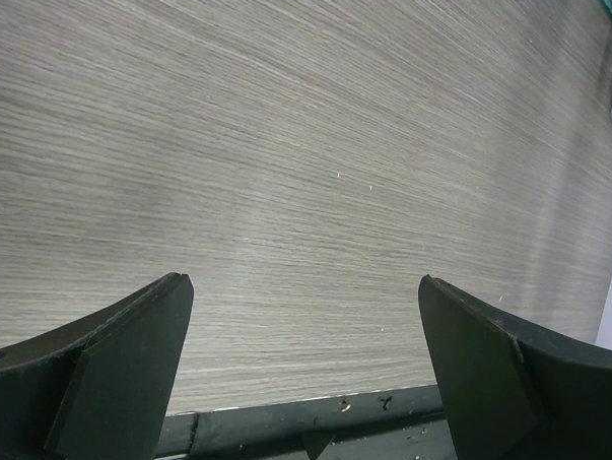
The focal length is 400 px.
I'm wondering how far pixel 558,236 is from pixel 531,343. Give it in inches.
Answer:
21 inches.
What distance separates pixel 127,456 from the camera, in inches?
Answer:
4 inches.
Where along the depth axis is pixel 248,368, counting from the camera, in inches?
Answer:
11 inches.
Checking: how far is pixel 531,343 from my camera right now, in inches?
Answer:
3 inches.
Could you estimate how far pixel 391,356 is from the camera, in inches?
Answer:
14 inches.
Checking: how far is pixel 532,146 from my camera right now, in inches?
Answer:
17 inches.
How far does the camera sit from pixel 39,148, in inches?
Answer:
7 inches.
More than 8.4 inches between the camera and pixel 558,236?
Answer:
Yes.
